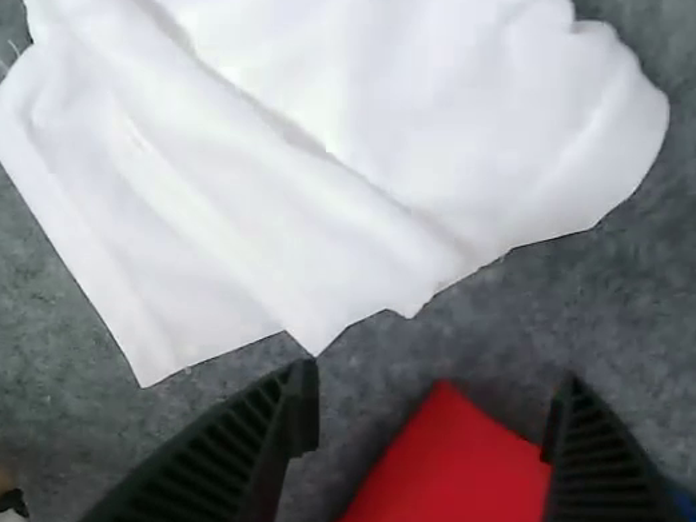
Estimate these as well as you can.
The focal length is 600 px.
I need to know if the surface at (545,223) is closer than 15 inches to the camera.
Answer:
Yes.
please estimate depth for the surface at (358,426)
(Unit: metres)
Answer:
I'd estimate 0.250 metres.
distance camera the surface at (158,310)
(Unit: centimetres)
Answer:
22.8 centimetres.
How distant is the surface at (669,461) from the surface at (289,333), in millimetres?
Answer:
My estimate is 179 millimetres.
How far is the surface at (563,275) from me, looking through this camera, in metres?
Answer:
About 0.229 metres from the camera.
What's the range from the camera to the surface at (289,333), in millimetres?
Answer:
Its depth is about 234 millimetres.
